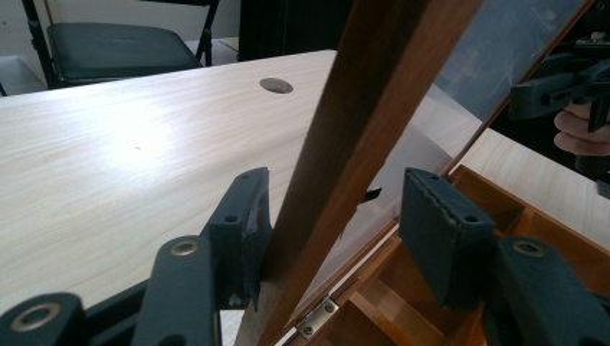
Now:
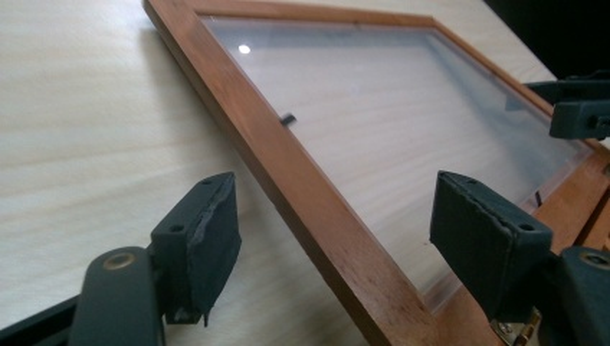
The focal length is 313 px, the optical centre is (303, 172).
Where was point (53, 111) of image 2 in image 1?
[21, 278]
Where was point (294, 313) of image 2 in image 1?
out of view
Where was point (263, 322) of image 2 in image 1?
out of view
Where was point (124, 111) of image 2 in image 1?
[69, 262]
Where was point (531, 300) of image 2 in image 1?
on the gripper
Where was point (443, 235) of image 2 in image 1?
on the gripper
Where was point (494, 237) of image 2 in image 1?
on the gripper
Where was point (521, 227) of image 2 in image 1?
on the gripper
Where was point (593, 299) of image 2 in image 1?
on the gripper
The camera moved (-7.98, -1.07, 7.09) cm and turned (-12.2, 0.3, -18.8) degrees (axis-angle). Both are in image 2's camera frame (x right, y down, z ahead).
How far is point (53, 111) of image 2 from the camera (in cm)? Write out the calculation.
Same point in image 1: (21, 278)
Lens distortion: small
Without the rotation = (21, 278) rotated by (12.2, -0.3, 18.8) degrees = (15, 115)
Disparity in x = 15 - 53 = -38 px
Pixels from centre = 15 - 303 = -288 px
Depth = (focal length · move right - pixels from centre · move ahead) / disparity = (313 · (-7.98) - (-288) · 7.09) / (-38) = (-2497.74 - (-2041.92)) / (-38) = -455.82 / (-38) = 12.0 cm
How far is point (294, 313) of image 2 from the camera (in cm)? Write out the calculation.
Same point in image 1: out of view, so can't triangulate
Estimated depth ≈ 11.5 cm
